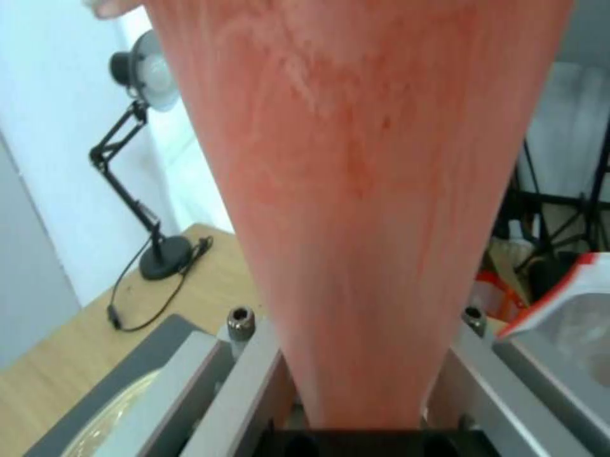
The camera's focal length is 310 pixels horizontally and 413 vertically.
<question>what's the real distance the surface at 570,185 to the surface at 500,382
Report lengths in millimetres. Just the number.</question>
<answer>2974</answer>
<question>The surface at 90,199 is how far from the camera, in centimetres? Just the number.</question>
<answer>106.6</answer>
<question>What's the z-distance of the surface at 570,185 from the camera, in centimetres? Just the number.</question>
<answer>229.6</answer>
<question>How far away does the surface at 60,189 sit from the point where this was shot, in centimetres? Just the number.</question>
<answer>102.6</answer>
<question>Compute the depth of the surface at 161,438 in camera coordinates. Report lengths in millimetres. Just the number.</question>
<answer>63</answer>
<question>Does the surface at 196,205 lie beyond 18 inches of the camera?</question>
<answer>Yes</answer>
